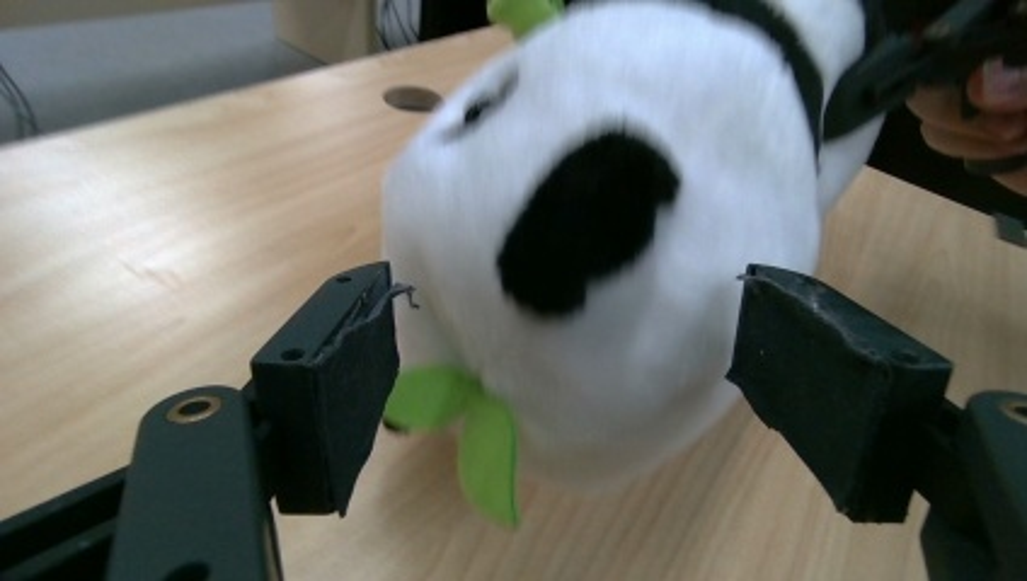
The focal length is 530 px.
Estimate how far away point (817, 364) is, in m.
0.08
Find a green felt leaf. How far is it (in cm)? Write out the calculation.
Pixel: (432, 390)
Opposite edges: (433, 366), (433, 427)
Size in the image = 427 - 366 = 61 px
Actual size ~ 1.7 cm
Depth = focal length * actual size / size in the image = 530 * 1.7 / 61 = 14.8 cm
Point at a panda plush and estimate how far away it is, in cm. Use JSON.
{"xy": [621, 168], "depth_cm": 12.3}
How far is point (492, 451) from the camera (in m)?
0.14
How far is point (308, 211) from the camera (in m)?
0.30
